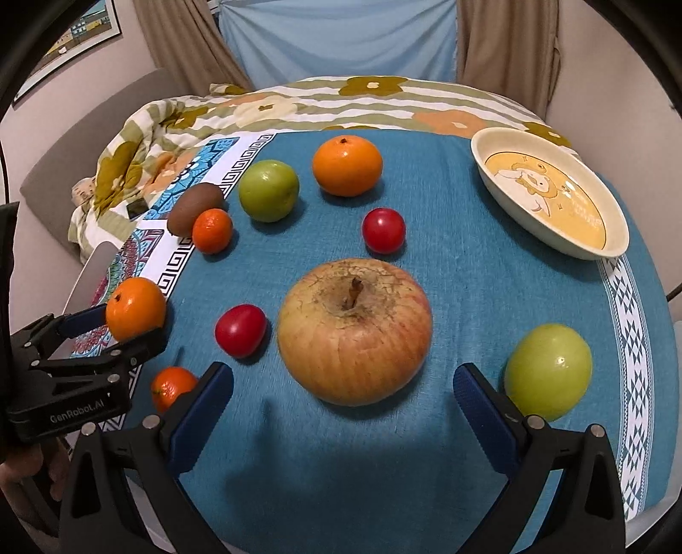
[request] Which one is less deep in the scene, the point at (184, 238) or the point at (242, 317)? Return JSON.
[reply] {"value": "point at (242, 317)"}
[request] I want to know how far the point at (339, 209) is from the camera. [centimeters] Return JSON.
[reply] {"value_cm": 21.5}
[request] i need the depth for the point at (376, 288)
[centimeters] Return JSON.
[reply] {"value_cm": 10.6}
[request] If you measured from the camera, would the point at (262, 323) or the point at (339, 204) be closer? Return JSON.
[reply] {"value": "point at (262, 323)"}
